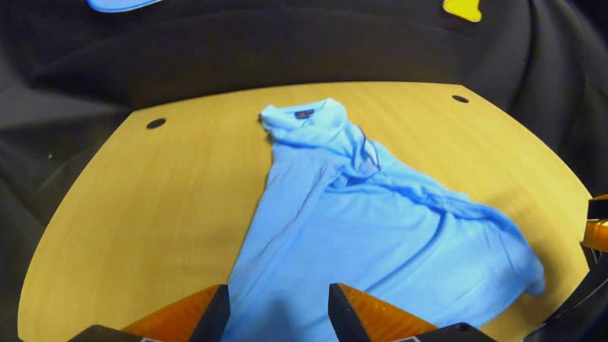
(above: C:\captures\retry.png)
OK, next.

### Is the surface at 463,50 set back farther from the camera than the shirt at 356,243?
yes

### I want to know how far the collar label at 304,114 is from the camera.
0.477m

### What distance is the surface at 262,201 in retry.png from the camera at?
0.278m

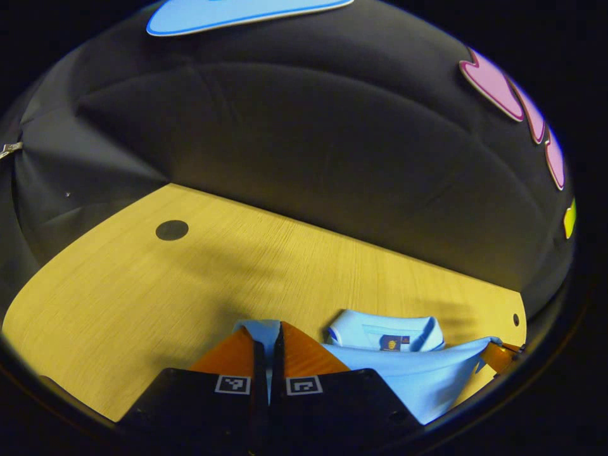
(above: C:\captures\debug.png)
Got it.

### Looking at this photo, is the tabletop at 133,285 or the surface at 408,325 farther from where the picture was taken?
the surface at 408,325

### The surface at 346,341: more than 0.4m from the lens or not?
no

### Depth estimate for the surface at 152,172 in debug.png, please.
0.313m

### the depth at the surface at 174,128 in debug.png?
0.218m

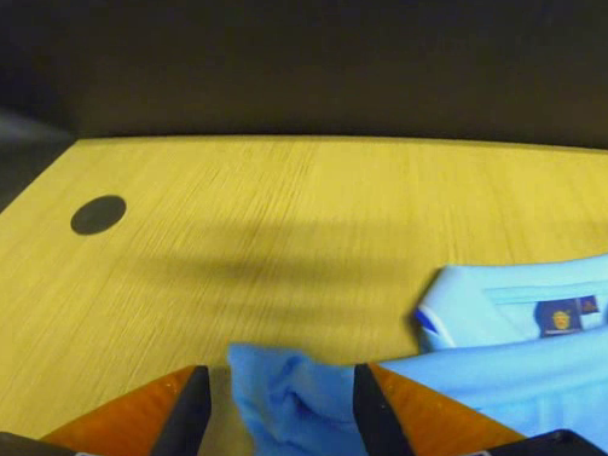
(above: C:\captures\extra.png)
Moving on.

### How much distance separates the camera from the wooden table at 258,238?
0.254m

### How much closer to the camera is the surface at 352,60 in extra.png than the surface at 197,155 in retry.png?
0.140m

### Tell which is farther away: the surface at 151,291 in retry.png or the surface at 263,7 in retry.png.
the surface at 263,7 in retry.png

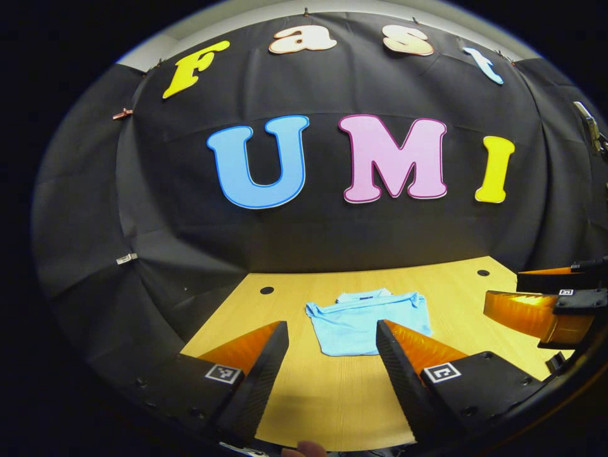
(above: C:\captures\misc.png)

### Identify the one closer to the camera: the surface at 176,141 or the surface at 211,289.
the surface at 176,141

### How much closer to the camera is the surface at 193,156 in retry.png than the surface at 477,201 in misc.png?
0.169m

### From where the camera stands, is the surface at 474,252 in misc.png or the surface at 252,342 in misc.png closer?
the surface at 252,342 in misc.png

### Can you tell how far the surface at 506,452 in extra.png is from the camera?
0.072m

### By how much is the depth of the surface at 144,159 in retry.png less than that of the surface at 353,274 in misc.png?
0.355m

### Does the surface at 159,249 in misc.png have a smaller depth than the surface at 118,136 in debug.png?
no

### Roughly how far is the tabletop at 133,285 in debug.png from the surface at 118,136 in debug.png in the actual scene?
0.325m

